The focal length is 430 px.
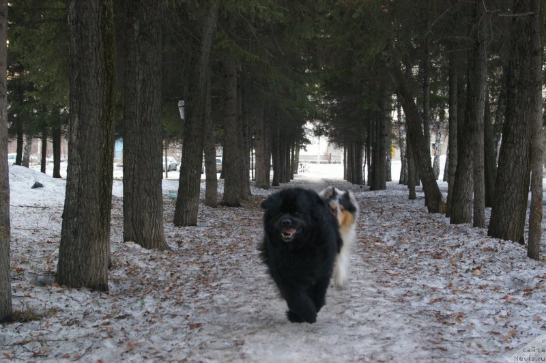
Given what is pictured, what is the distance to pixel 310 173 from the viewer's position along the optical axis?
2714 inches

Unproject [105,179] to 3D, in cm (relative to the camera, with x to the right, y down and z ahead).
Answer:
(-223, -3, 578)

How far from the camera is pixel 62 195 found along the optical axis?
666 inches

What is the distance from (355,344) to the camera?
422cm

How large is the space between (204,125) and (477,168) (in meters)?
6.88

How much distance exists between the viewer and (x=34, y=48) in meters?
10.7

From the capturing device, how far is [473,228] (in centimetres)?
1023

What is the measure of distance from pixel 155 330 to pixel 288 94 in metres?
15.3

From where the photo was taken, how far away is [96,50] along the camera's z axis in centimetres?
553

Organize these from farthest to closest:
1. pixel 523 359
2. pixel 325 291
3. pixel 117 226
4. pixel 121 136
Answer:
pixel 121 136
pixel 117 226
pixel 325 291
pixel 523 359

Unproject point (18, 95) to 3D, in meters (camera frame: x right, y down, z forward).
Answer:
(-13.40, -4.55, 22.89)

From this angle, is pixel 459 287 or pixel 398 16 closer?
pixel 459 287

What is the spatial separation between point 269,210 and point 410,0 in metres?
8.51

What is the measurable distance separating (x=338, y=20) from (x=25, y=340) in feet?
36.2

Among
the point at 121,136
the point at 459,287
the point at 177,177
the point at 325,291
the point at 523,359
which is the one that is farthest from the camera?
the point at 177,177

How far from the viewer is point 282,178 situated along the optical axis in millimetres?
38406

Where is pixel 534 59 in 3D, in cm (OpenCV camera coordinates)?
(455, -213, 756)

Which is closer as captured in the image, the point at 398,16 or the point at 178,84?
the point at 398,16

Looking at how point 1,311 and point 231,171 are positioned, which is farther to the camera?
point 231,171

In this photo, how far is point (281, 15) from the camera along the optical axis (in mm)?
10180

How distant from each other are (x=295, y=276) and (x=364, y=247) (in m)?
5.56

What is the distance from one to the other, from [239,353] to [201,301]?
1.93 meters

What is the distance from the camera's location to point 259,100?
67.1 feet
